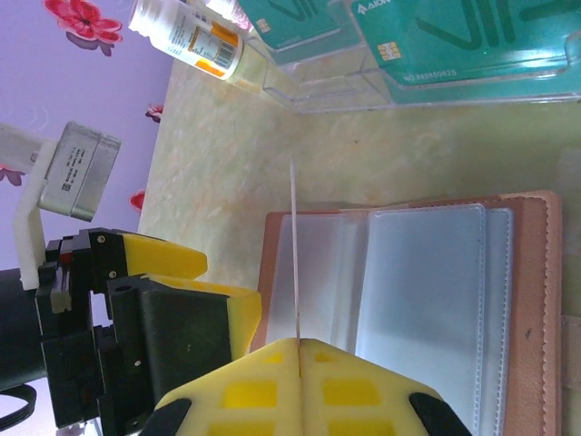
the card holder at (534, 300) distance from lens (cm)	12
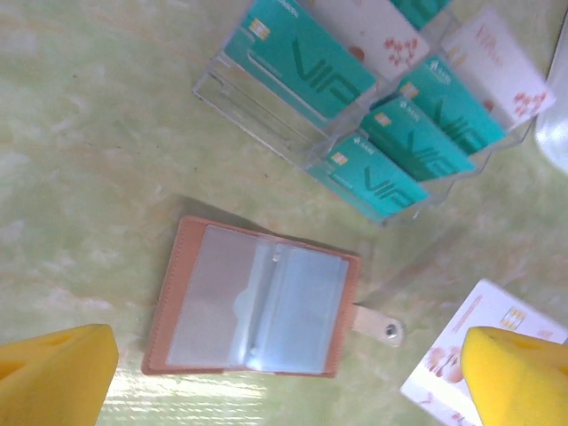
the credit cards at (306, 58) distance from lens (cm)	22
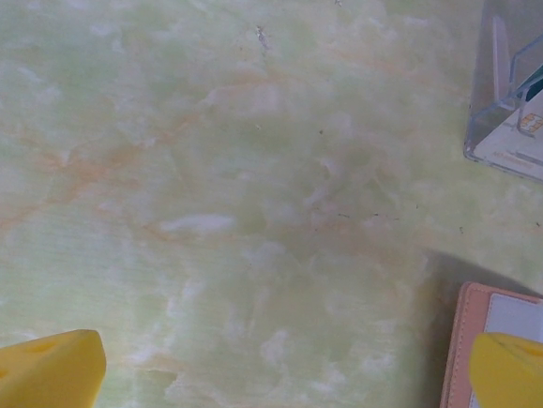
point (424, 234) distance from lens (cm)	18
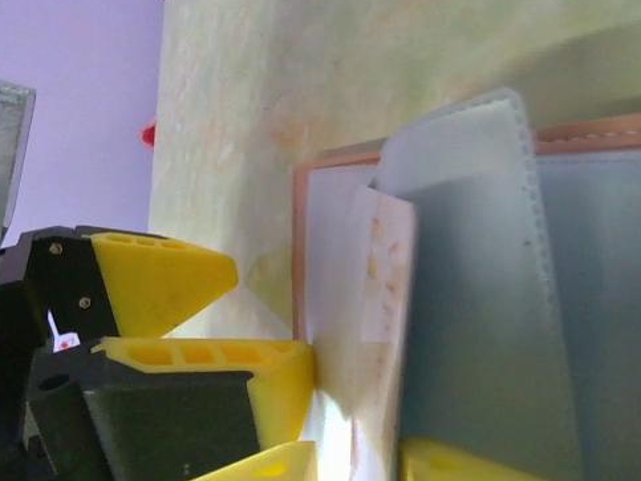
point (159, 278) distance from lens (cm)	23
